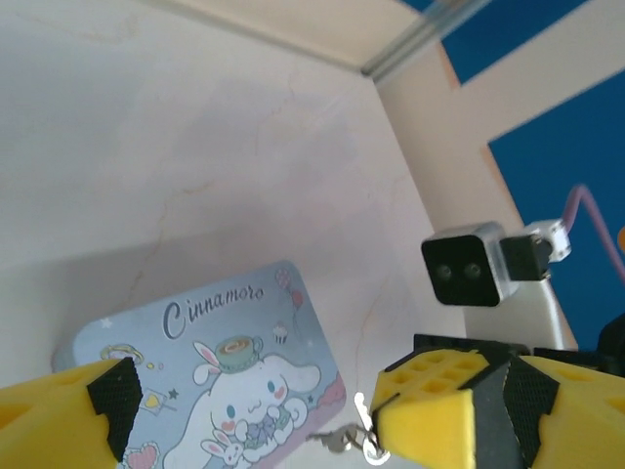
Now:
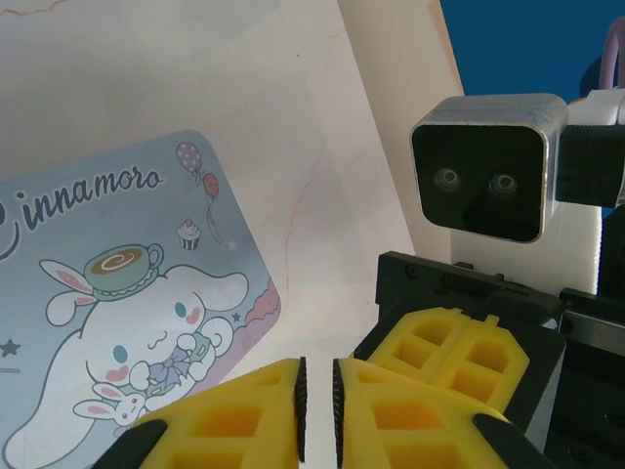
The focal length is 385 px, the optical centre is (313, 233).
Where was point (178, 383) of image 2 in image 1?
[265, 442]
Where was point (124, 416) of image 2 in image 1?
[229, 458]
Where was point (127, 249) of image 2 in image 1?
[241, 339]
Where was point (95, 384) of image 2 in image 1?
[214, 429]
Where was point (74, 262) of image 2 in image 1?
[211, 344]
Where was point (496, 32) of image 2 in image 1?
[542, 168]
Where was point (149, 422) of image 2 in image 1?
on the gripper
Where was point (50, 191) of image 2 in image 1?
[202, 299]
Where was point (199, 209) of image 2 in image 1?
[288, 315]
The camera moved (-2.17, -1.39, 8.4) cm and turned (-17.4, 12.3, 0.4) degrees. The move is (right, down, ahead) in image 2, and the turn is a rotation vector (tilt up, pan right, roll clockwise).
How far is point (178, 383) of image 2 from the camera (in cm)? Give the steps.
Same point in image 1: (265, 442)
Lens distortion: small
Corrected for the turn = (265, 442) rotated by (17.4, -12.3, -0.4) degrees = (188, 315)
Disparity in y = 315 - 383 = -68 px
Pixels from centre = 315 - 233 = 82 px
Depth = (focal length * move down - pixels from centre * move ahead) / disparity = (385 * (-1.39) - 82 * 8.4) / (-68) = (-535.15 - 688.8) / (-68) = -1223.95 / (-68) = 18.0 cm
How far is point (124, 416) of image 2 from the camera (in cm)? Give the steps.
Same point in image 1: (229, 458)
Lens distortion: small
Corrected for the turn = (229, 458) rotated by (17.4, -12.3, -0.4) degrees = (154, 331)
Disparity in y = 331 - 416 = -85 px
Pixels from centre = 331 - 233 = 98 px
Depth = (focal length * move down - pixels from centre * move ahead) / disparity = (385 * (-1.39) - 98 * 8.4) / (-85) = (-535.15 - 823.2) / (-85) = -1358.35 / (-85) = 16.0 cm
